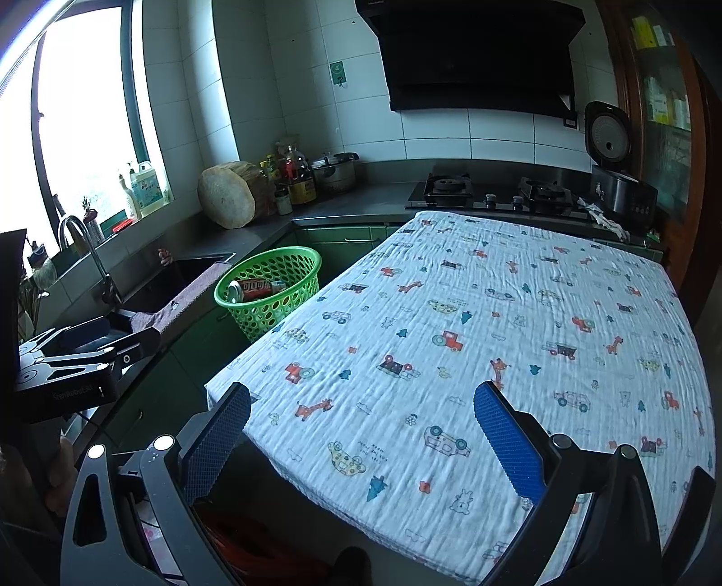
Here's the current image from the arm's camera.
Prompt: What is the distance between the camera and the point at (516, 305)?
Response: 412 millimeters

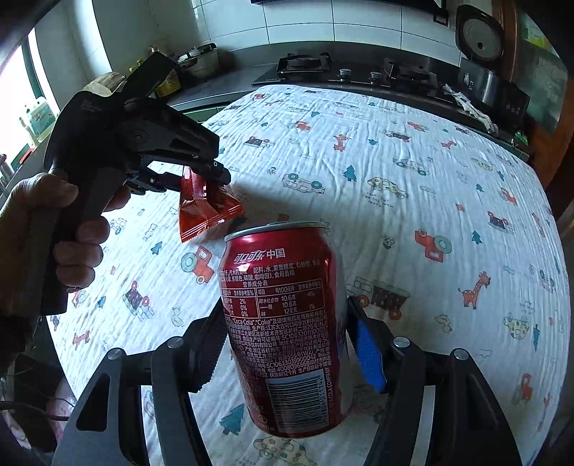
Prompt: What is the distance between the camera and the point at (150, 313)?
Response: 185 millimeters

